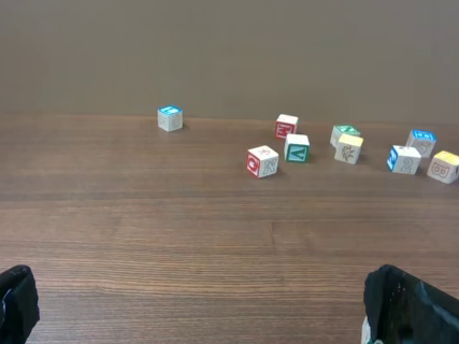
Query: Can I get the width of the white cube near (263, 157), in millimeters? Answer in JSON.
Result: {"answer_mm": 41}
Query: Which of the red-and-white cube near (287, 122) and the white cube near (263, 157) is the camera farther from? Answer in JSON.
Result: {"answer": "red-and-white cube"}
